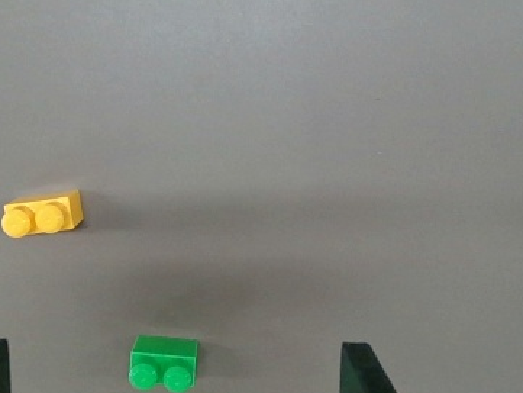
If the robot grabbed at the view's centre and missed the green brick at (161,360), which way should the next attempt move, right or left? left
To find the green brick at (161,360) in a copy of this photo flipped top-to-bottom, should you look on the left or right? left
Which direction in the picture, left or right, would the yellow block at (52,212) travel if it were pushed directly toward the gripper? right
If the camera were rotated 180 degrees about its viewing axis, would the yellow block at (52,212) appear to the right of the gripper? yes
